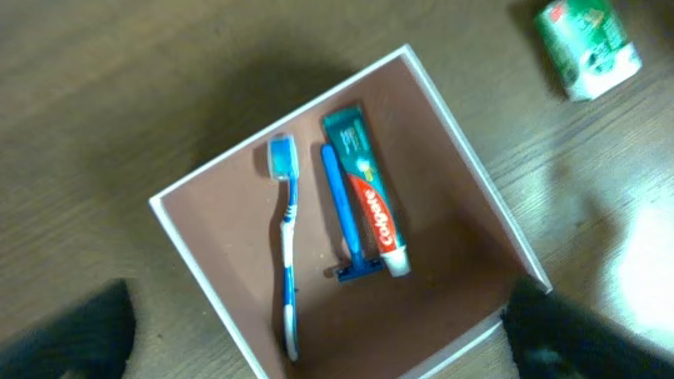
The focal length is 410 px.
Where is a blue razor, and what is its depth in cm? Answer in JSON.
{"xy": [363, 267], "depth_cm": 34.3}
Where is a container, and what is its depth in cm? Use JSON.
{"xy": [385, 327], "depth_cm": 34.7}
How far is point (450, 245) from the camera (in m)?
0.360
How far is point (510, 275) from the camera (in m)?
0.310
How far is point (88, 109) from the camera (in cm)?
33.6
